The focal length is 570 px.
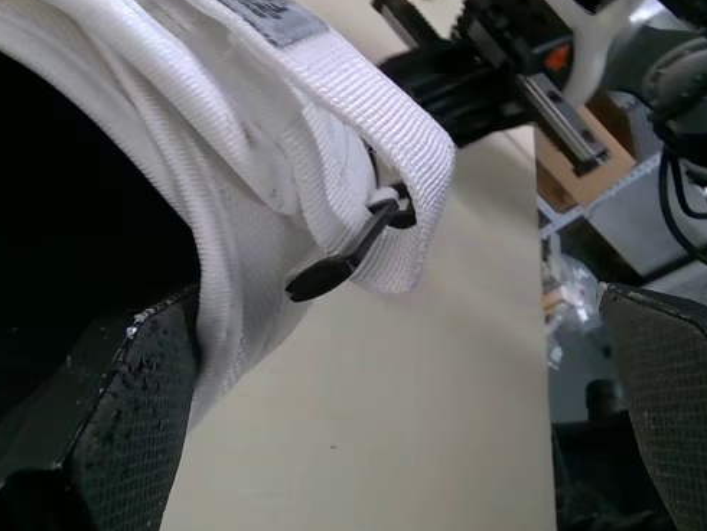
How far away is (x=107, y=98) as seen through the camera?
0.08 meters

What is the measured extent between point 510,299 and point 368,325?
0.10 metres

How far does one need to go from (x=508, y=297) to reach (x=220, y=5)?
216 millimetres

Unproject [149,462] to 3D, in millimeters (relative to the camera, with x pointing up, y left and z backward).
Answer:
(-25, 26, -73)

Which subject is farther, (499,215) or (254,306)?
(499,215)

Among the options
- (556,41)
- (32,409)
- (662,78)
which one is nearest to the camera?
(32,409)

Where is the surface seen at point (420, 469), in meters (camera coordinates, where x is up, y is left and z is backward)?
(-0.063, -0.021, -0.177)

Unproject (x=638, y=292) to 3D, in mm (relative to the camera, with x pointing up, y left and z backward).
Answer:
(-4, -47, -92)

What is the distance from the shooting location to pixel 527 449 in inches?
8.58

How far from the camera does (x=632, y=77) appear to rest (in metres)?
0.28

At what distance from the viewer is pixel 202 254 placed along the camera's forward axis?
0.09m

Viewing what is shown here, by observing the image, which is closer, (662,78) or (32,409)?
(32,409)

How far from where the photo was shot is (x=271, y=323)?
0.334 ft

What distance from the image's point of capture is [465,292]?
9.65 inches

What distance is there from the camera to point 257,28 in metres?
0.08

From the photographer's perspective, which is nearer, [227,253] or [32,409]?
[32,409]

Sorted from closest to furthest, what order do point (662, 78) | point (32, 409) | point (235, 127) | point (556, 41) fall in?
point (32, 409), point (235, 127), point (556, 41), point (662, 78)

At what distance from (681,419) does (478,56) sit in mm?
179

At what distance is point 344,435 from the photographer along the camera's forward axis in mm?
164

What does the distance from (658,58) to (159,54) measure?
274mm

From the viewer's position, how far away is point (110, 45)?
7.9 centimetres

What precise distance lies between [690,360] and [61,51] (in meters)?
0.10

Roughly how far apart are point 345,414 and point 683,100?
0.771 feet
